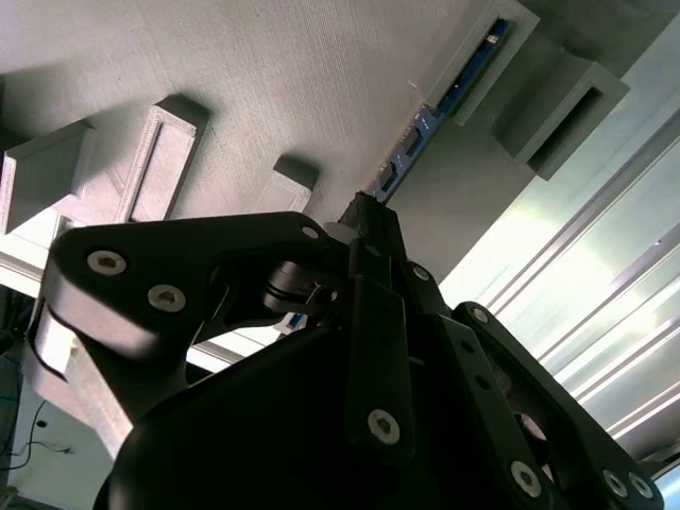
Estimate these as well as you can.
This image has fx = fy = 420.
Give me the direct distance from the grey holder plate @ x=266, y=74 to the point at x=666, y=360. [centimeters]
approximately 23.9 centimetres
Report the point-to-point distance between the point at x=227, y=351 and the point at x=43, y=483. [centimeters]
approximately 206.4 centimetres
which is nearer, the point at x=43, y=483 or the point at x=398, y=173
the point at x=398, y=173
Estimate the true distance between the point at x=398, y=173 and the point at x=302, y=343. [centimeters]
approximately 8.8 centimetres
